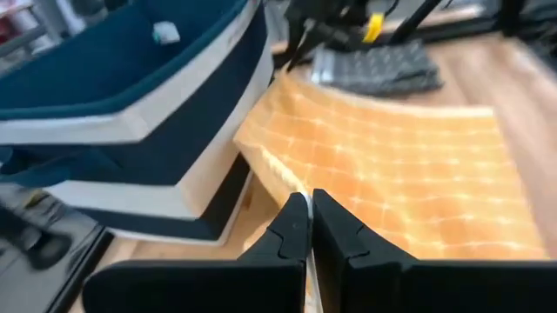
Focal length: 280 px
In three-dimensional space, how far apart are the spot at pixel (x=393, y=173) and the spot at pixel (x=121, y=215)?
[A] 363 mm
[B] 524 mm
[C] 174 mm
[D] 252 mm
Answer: [A]
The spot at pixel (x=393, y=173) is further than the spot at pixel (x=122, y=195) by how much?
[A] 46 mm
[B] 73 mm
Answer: [B]
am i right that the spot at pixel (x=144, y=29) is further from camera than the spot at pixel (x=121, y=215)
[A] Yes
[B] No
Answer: [A]
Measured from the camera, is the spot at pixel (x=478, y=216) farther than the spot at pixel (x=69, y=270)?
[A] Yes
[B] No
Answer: [B]
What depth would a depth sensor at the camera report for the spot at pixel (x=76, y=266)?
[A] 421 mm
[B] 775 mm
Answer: [A]
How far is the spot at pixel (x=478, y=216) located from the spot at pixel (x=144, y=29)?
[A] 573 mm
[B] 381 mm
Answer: [A]
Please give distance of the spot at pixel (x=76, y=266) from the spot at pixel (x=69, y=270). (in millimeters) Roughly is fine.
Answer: 10 mm.
